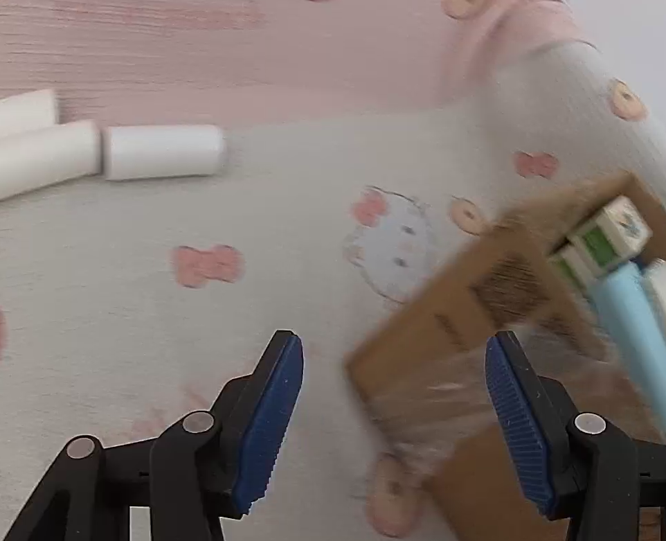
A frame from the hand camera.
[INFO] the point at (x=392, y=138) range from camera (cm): 51.7
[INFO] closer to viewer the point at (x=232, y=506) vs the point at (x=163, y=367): point at (x=232, y=506)
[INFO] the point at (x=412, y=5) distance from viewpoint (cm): 45.8
